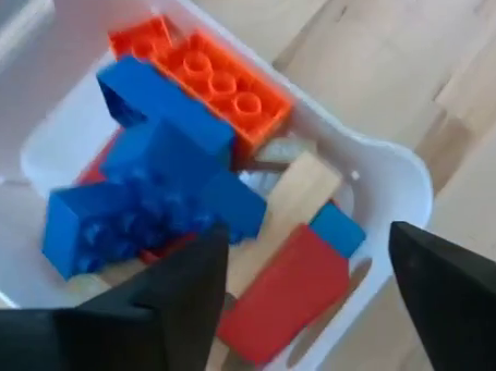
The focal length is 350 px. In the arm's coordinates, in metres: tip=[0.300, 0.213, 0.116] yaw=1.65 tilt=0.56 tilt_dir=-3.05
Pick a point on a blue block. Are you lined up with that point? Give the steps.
Blue block: pixel (336, 229)
Where the gripper would land: (300, 244)
Gap right in the image: about 0.017 m
Gap up in the image: about 0.008 m
Image right, in the arm's axes = (cos(yaw), sin(yaw)) = (cos(1.65), sin(1.65)) = (-0.079, 0.997)
Image up, in the arm's axes = (-sin(yaw), cos(yaw)) = (-0.997, -0.079)
Move = gap right * image right + gap up * image up = 0.017 * (-0.079, 0.997) + 0.008 * (-0.997, -0.079) = (-0.009, 0.016) m
Target = tip + move = (0.300, 0.213) + (-0.009, 0.016) = (0.291, 0.229) m
Length of the move = sqrt((-0.009)^2 + 0.016^2) = 0.018 m
Lined up (within 0.02 m)? 0.018 < 0.02, so yes
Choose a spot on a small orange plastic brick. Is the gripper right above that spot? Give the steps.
Small orange plastic brick: pixel (244, 100)
Where the gripper would land: (300, 244)
Gap right in the image: about -0.026 m
Gap up in the image: about 0.069 m
Image right, in the arm's axes = (cos(yaw), sin(yaw)) = (cos(1.65), sin(1.65)) = (-0.079, 0.997)
Image up, in the arm's axes = (-sin(yaw), cos(yaw)) = (-0.997, -0.079)
Move = gap right * image right + gap up * image up = -0.026 * (-0.079, 0.997) + 0.069 * (-0.997, -0.079) = (-0.067, -0.031) m
Target = tip + move = (0.300, 0.213) + (-0.067, -0.031) = (0.233, 0.182) m
Length of the move = sqrt((-0.067)^2 + (-0.031)^2) = 0.074 m
Lined up (within 0.02 m)? 0.074 >= 0.02, so no
